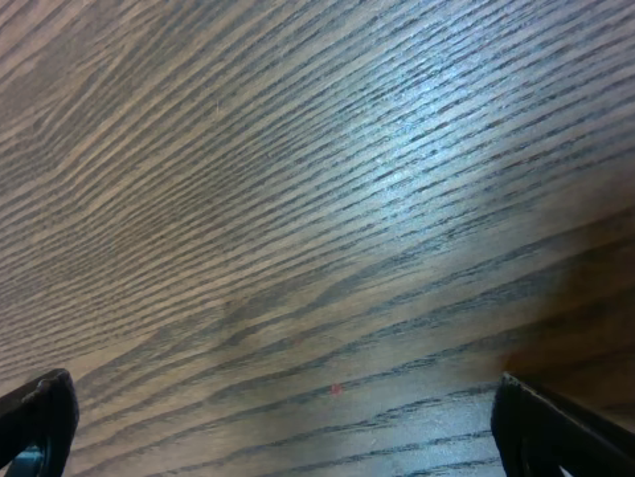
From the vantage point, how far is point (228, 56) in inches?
4.79

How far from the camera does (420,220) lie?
11.0 centimetres

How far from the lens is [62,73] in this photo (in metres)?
0.15

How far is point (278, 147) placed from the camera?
0.12 meters

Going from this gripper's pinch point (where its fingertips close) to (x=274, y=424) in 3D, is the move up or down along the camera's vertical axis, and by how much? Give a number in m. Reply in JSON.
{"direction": "down", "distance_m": 0.025}

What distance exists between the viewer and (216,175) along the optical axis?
0.424ft

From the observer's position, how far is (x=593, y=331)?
101mm

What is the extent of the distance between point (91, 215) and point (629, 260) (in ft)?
0.52

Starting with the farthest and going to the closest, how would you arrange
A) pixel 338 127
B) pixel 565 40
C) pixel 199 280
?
pixel 199 280
pixel 338 127
pixel 565 40

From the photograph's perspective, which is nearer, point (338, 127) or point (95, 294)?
point (338, 127)

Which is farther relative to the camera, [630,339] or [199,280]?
[199,280]

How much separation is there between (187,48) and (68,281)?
101 mm

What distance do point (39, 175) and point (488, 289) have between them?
162 millimetres

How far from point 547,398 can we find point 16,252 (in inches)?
7.53

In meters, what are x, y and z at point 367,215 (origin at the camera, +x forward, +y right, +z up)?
(0.115, 0.013, 0.006)

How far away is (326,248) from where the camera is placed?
12.0 cm

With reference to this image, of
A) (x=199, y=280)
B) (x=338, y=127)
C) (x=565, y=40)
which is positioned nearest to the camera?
(x=565, y=40)

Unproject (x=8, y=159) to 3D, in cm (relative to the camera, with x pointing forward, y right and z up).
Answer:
(16.3, -12.5, 3.2)

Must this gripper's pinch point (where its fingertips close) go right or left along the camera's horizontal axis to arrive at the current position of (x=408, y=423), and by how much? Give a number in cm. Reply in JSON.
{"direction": "right", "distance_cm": 3.3}

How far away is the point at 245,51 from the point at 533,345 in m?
0.11

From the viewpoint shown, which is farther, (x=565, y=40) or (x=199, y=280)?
(x=199, y=280)

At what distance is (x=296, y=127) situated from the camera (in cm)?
11.8

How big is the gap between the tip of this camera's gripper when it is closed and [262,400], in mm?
46

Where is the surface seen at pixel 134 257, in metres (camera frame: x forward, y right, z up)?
(0.146, -0.064, -0.007)

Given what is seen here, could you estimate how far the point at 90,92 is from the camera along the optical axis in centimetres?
14.2

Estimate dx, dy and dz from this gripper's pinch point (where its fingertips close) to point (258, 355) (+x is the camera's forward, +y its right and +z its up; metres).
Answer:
(0.039, -0.011, -0.002)

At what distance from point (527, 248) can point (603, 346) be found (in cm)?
2.7
